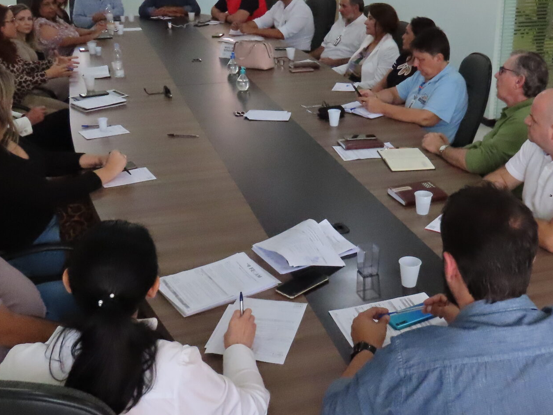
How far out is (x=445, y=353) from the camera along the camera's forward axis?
1196 mm

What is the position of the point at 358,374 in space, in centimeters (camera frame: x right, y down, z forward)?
(16, 32, 135)

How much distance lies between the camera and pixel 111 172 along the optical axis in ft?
9.30

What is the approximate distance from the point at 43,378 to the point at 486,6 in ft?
16.6

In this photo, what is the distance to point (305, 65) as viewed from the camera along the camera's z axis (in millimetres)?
4967

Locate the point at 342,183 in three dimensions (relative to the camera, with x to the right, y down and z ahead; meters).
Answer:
(0.27, -0.10, 2.78)

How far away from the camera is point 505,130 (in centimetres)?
290

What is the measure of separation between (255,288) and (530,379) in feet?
3.27

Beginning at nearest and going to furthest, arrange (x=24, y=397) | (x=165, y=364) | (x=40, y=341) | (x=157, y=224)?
(x=24, y=397) → (x=165, y=364) → (x=40, y=341) → (x=157, y=224)

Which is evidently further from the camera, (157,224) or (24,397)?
(157,224)

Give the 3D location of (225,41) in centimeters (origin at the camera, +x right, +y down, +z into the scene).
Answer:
(-42, -138, 571)

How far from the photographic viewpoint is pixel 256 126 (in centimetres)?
359

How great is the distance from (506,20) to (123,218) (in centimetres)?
419

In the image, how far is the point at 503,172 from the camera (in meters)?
2.77

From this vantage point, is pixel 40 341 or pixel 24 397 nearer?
pixel 24 397

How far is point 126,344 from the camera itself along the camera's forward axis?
4.43 feet

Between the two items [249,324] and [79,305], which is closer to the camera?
[79,305]

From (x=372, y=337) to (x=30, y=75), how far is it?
3796 millimetres

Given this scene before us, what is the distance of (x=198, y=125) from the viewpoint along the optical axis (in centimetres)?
362

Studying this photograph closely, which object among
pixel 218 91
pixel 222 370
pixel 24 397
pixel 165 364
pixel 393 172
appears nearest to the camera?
pixel 24 397

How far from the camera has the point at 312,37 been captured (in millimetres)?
6616

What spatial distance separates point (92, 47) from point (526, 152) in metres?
3.94

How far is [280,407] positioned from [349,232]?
0.89 metres
